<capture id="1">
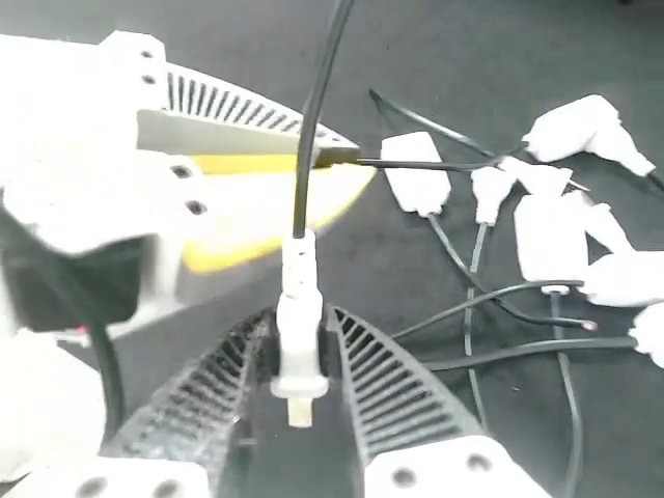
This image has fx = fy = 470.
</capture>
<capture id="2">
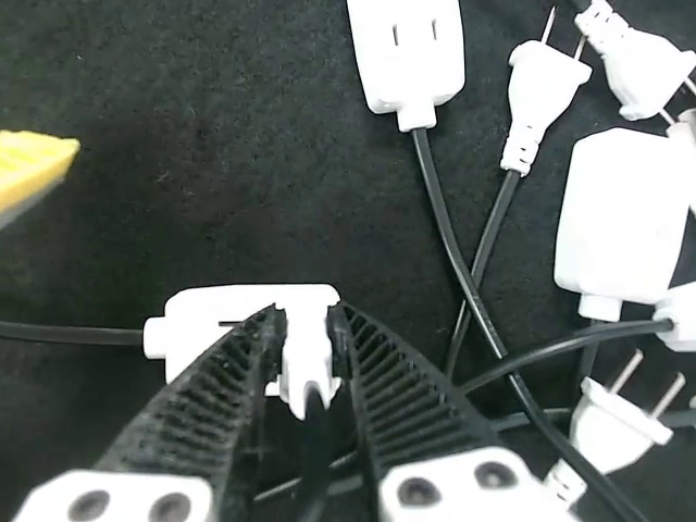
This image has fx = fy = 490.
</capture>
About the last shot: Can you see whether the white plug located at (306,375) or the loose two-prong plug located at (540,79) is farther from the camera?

The loose two-prong plug

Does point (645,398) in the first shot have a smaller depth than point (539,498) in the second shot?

Nope

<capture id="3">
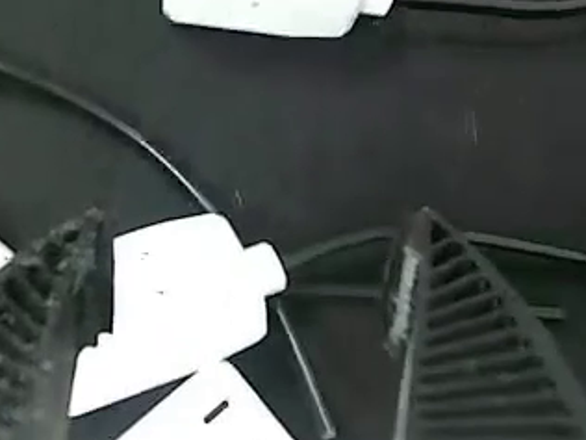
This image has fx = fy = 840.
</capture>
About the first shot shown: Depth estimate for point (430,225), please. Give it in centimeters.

28.9 cm

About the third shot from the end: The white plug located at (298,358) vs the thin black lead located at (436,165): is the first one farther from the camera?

Nope

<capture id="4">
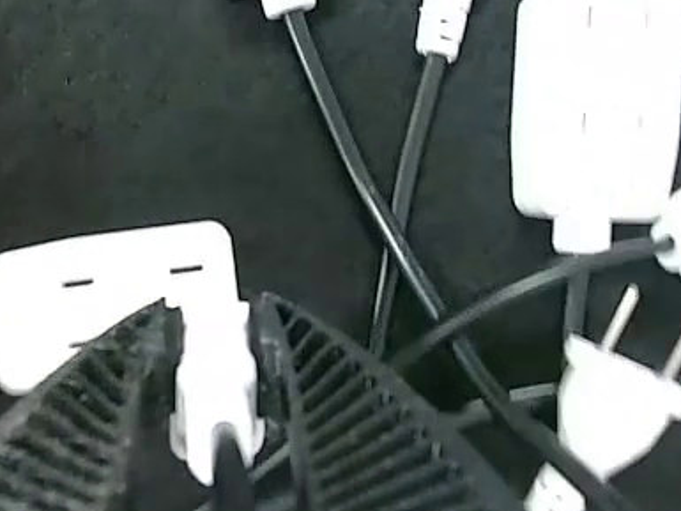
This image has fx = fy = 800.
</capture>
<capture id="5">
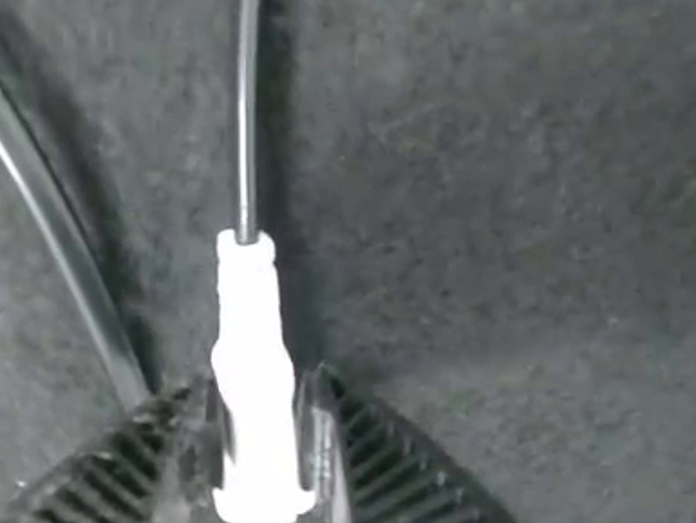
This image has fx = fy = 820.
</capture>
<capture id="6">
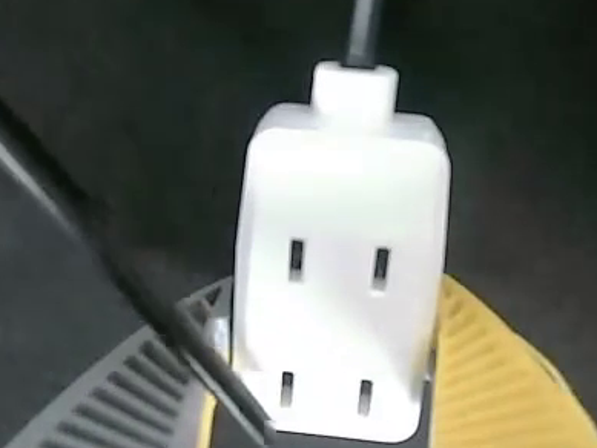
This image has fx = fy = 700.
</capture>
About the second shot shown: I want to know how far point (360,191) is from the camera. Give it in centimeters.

15.9 cm

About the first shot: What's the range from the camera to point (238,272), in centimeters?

10.7 cm

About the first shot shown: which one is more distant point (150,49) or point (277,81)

Point (277,81)

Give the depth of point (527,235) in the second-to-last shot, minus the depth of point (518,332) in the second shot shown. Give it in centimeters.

-4.2 cm

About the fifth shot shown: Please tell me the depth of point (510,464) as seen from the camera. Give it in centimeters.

13.6 cm

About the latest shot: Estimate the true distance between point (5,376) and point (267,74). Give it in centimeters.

7.7 cm

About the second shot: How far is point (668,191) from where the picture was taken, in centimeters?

14.4 cm

